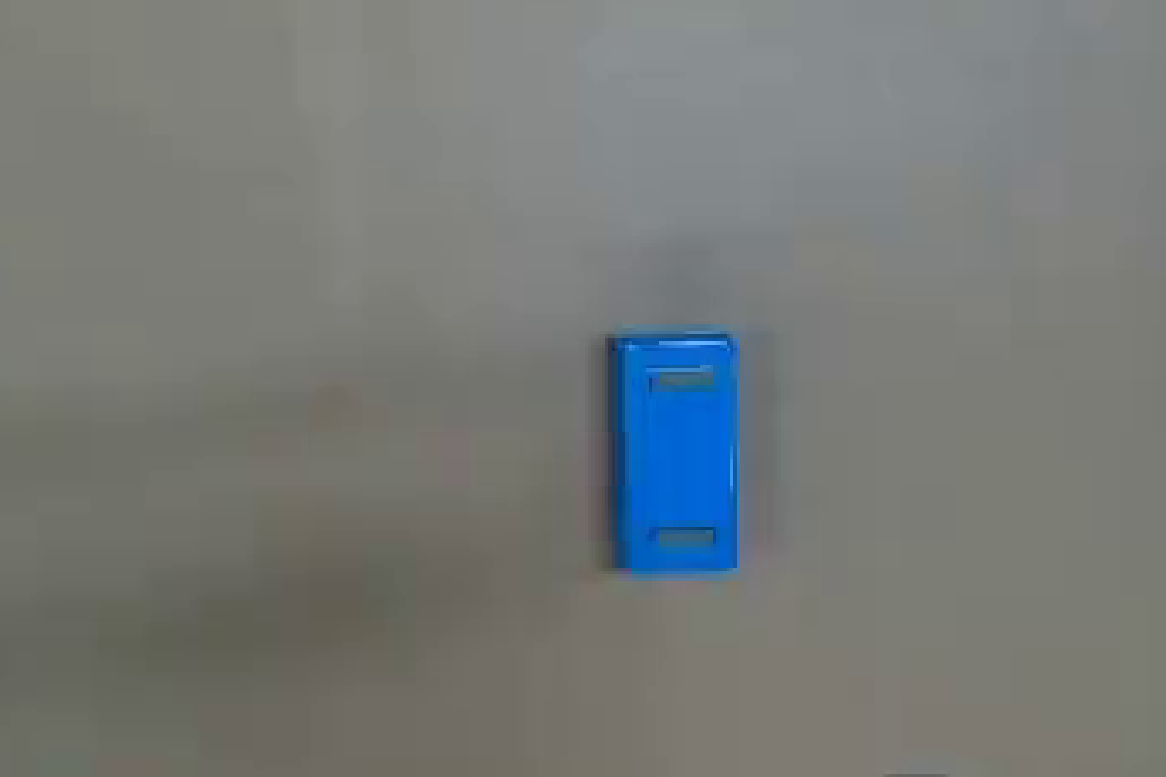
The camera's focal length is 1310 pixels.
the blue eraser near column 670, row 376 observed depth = 58.4cm
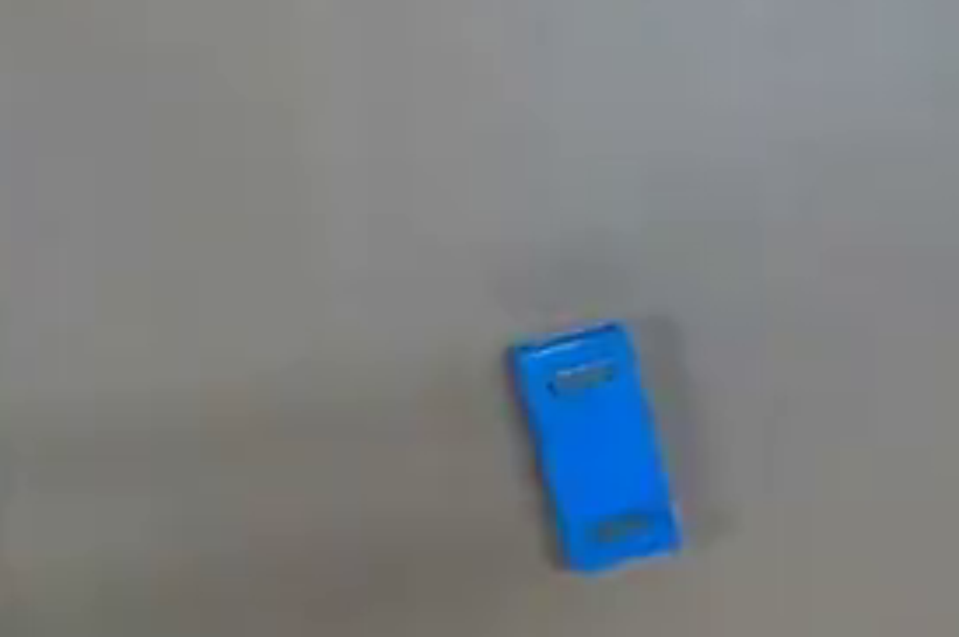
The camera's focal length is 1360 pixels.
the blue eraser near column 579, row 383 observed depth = 62.3cm
